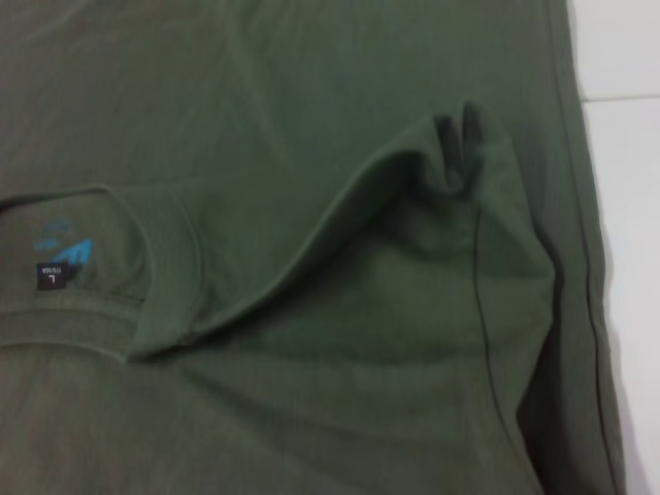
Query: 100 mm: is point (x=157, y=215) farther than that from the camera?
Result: yes
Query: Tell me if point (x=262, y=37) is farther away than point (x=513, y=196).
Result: yes
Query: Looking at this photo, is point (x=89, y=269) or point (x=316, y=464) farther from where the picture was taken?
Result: point (x=89, y=269)
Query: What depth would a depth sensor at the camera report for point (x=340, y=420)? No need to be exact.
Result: 237 mm
